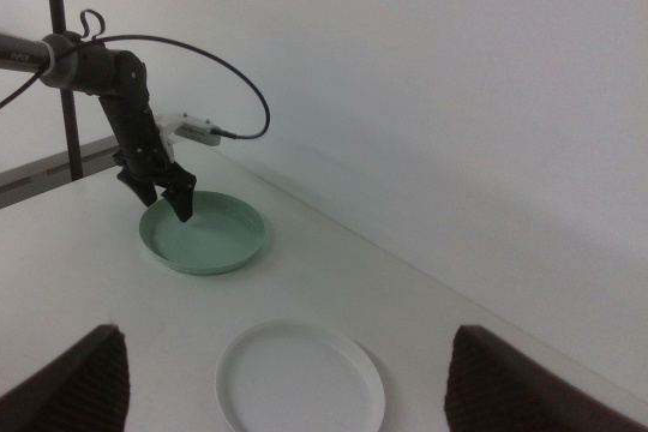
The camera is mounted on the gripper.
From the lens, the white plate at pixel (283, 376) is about 605 millimeters away.
